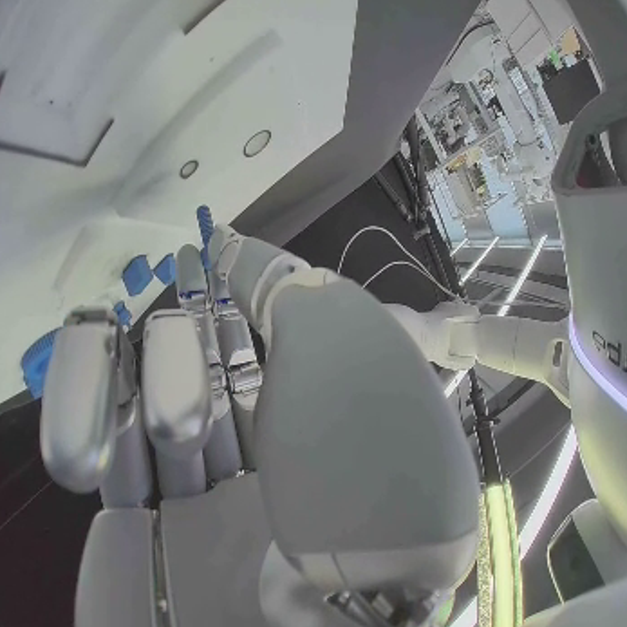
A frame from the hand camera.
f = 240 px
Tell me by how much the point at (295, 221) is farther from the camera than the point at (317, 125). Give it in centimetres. 30.2 centimeters.
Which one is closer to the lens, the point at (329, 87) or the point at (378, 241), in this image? The point at (329, 87).
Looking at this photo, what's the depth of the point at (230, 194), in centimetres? 19.0 centimeters.
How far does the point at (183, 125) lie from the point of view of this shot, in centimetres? 9.2 centimeters.
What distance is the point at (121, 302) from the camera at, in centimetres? 17.5 centimeters.
